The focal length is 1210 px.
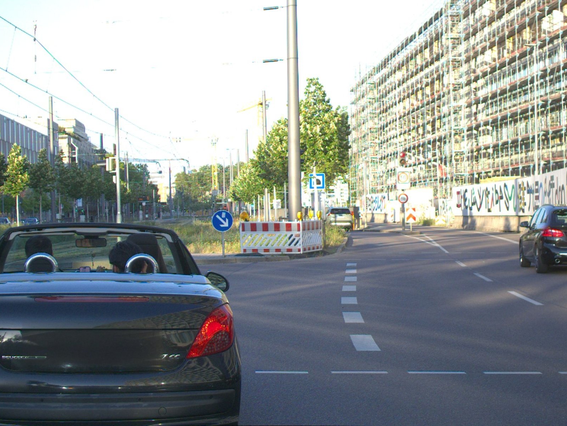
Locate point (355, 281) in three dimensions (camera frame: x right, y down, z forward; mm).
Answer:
(1510, 1408, 25316)

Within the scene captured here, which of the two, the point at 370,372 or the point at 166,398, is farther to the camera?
the point at 370,372

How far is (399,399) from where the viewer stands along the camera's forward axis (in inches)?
384

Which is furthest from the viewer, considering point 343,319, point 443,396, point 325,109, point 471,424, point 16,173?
point 16,173

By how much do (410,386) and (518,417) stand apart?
1.51 metres

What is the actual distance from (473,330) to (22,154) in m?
59.0

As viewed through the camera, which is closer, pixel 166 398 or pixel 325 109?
pixel 166 398

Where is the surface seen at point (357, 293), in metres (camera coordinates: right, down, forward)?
(1.32, 1.42, 21.76)

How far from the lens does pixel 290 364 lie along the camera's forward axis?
11.9 meters

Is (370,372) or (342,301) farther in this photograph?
(342,301)

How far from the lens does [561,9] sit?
79.6 m

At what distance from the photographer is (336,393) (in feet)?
32.8

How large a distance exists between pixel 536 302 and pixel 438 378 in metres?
9.17

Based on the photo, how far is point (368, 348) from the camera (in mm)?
13298

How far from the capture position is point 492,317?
1694 cm

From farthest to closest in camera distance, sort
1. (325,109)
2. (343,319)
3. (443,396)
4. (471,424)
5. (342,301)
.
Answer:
(325,109) → (342,301) → (343,319) → (443,396) → (471,424)

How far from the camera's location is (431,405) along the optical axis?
9.61 metres

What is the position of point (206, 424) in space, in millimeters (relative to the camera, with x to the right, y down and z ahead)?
(-395, 1070, 6186)

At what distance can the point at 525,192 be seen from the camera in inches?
2700

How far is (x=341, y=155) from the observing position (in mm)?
40916

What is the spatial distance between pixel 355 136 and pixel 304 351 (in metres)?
29.1

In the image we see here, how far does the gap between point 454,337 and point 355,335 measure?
3.85ft

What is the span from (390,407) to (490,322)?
722 cm
